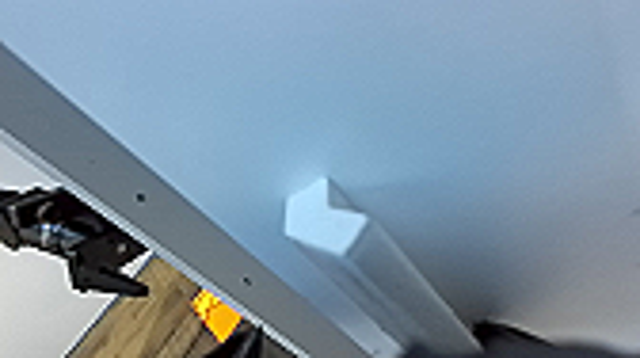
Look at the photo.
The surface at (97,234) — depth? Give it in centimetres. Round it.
37 centimetres
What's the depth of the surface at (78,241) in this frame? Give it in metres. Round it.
0.36 metres
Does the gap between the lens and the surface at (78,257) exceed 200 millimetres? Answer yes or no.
yes
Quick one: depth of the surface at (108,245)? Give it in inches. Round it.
14 inches
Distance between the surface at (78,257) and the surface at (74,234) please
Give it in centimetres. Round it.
3 centimetres
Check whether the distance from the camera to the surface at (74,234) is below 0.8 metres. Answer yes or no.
yes
